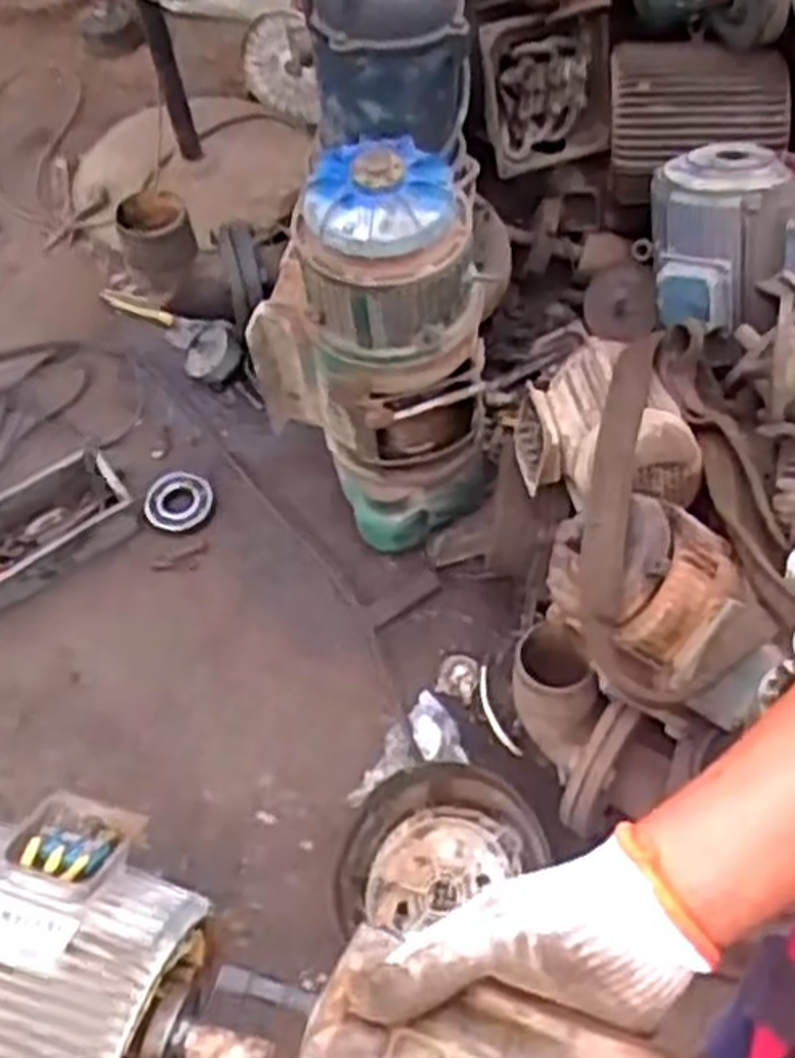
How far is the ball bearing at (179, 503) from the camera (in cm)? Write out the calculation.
Opposite edges: (143, 503), (215, 503)
Real span ≈ 10.9 cm
Apparent span = 215 - 143 = 72 px
Focal length ≈ 1080 px
Depth = focal length · real span / apparent span = 1080 · 10.9 / 72 = 163.5 cm
